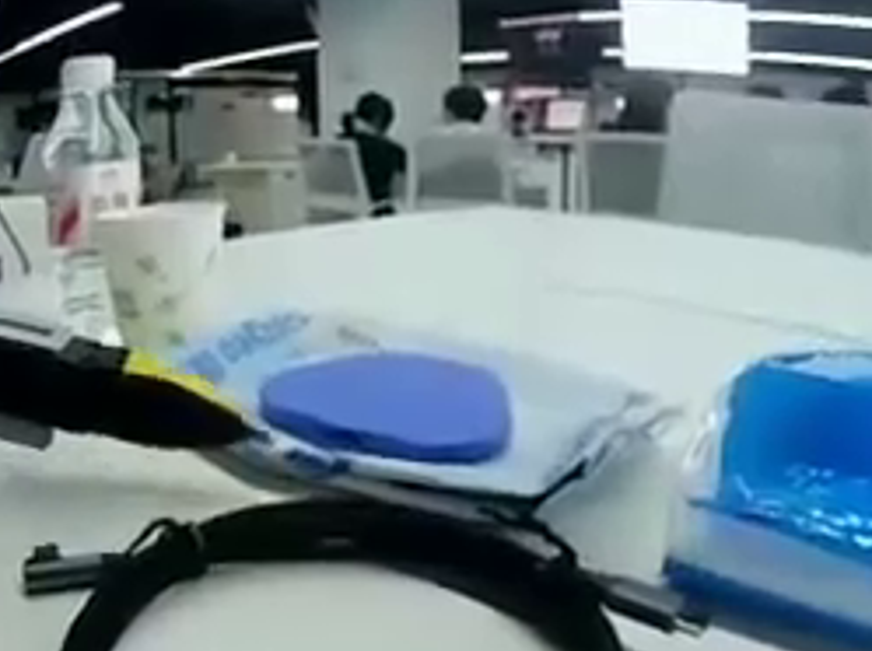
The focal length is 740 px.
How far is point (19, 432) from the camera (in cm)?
24.1
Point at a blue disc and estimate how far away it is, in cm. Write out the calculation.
Location: (404, 407)
Edges: (260, 393), (508, 416)
Span in the image = √((508 − 260)² + (416 − 393)²) = 249 px
Actual span ≈ 9.2 cm
Depth = focal length × actual span / span in the image = 740 × 9.2 / 249 = 27.3 cm
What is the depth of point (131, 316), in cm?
37.2
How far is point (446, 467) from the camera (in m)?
0.232
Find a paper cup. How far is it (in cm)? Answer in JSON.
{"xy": [155, 250], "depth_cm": 35.7}
